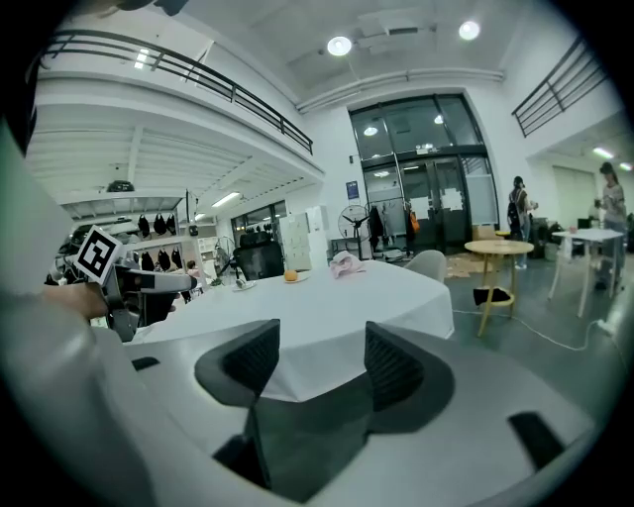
Is the spot at pixel (246,132) less than 0.69 m away from where the picture was taken? Write 1 for yes and 0 for no.
0
Tell me the distance from the camera to the spot at pixel (314,251).
3.85 m
How far away does the spot at pixel (294,205) sit from the point where this was shot?
4.41 m
How far is it from the spot at pixel (298,230) over to the spot at pixel (314,251)?
0.74 m
Can you measure the spot at pixel (294,205) to the spot at pixel (363,122)?
3.21 m
quick check: the spot at pixel (262,131) or the spot at pixel (289,246) closer to cam?
the spot at pixel (262,131)
How far back from the lens is the spot at pixel (298,230)?
4.02 m
